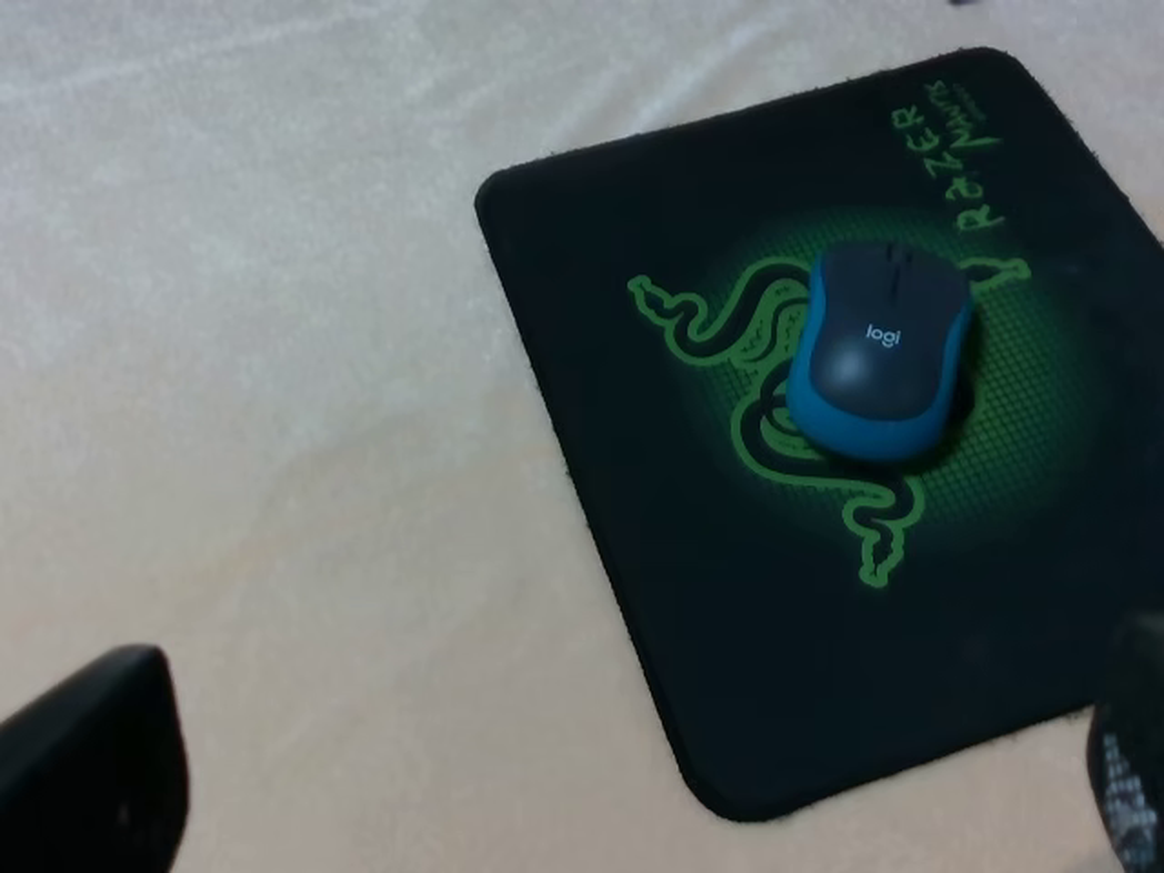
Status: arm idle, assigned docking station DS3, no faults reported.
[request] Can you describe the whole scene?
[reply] A blue and dark grey wireless-looking mouse rests on a black Razer mouse pad with a green snake design. The pad lies at an angle on a pale, slightly wrinkled surface. Dark gripper fingers show at the lower left and lower right edges.
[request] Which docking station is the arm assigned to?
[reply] DS3
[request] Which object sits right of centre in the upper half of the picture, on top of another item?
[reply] A computer mouse
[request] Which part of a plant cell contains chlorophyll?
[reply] The chloroplast
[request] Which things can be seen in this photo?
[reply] A blue and dark grey Logi mouse, a black and green Razer mouse pad, a pale cloth-like surface, and dark gripper fingers at the lower edges.
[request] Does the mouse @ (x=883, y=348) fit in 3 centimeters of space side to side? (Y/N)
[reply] N
